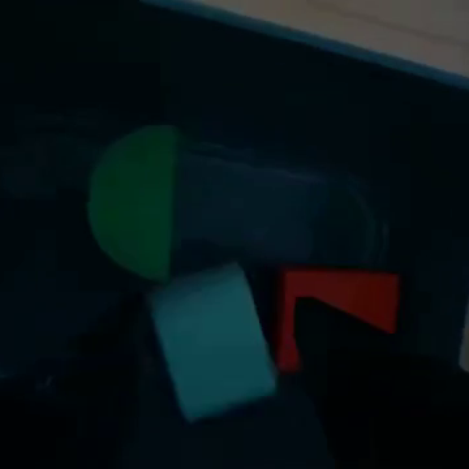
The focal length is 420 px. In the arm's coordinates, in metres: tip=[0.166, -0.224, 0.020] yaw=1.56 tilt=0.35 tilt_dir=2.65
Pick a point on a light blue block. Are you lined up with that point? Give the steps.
Light blue block: pixel (205, 319)
Going straight down, the gripper lands at: (221, 305)
Offset right in the image ≈ -0.004 m
Offset up in the image ≈ -0.004 m
Image right, in the arm's axes = (cos(yaw), sin(yaw)) = (cos(1.56), sin(1.56)) = (0.011, 1.000)
Image up, in the arm's axes = (-sin(yaw), cos(yaw)) = (-1.000, 0.011)
Move = offset right · image right + offset up · image up = -0.004 · (0.011, 1.000) + (-0.004) · (-1.000, 0.011) = (0.004, -0.004) m
New position = tip + move = (0.166, -0.224) + (0.004, -0.004) = (0.170, -0.228) m
Distance to move = √(0.004² + (-0.004)²) = 0.006 m
Lined up (within 0.02 m)? 0.006 < 0.02, so yes
